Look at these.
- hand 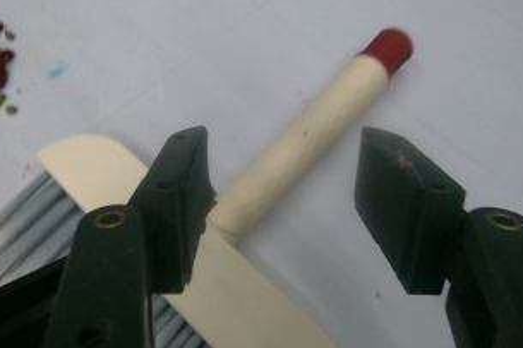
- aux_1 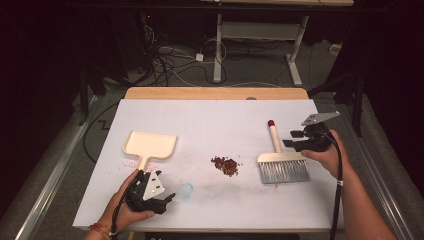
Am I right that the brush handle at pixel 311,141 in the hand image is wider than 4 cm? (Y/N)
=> N.
